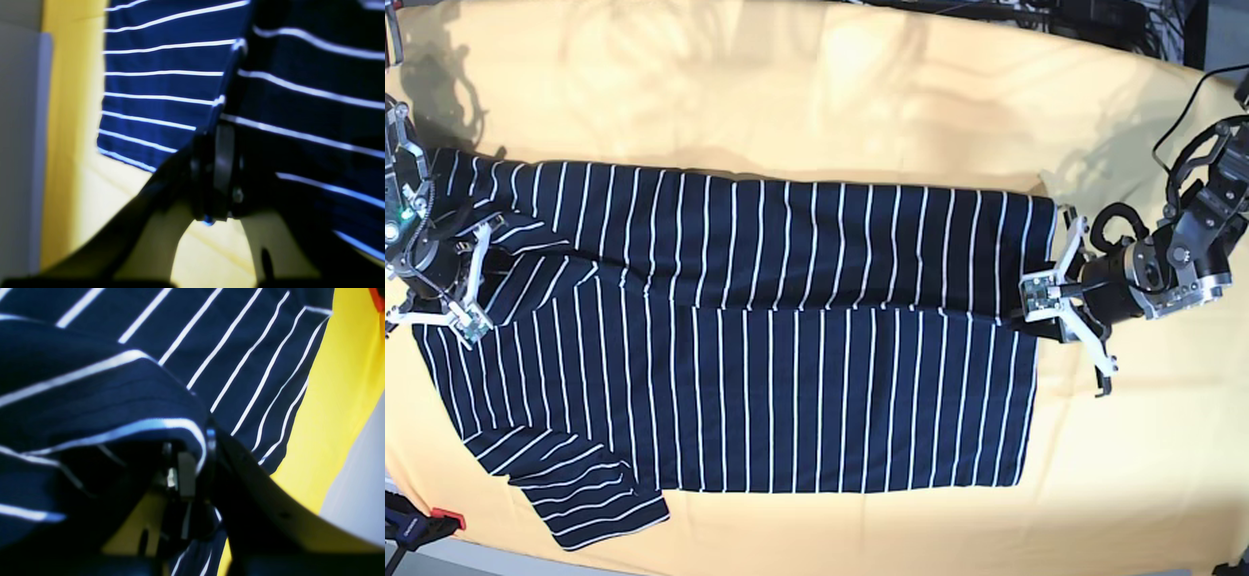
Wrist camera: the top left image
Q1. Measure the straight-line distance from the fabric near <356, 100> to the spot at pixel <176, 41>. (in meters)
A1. 0.165

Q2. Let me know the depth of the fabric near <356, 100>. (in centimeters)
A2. 11.9

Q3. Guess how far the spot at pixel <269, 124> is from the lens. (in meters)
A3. 0.154

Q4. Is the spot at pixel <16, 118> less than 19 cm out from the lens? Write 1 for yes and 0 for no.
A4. 0

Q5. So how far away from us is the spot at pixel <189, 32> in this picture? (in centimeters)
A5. 20.3

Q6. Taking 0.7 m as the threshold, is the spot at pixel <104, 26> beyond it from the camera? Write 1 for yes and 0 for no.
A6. 0

